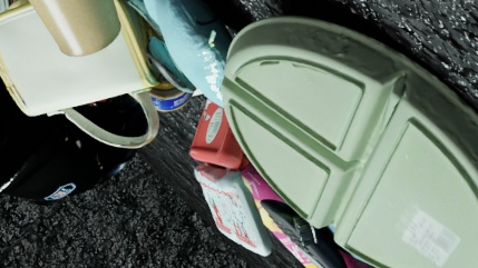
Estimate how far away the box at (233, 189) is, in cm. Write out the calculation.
Endpoints: (206, 101), (253, 252)
Real size ≈ 15.2 cm
Size in the image = sqrt((253 - 206)^2 + (252 - 101)^2) = 158 px
Focal length ≈ 1020 px
Distance from the camera = focal length * real size / size in the image = 1020 * 15.2 / 158 = 98.1 cm
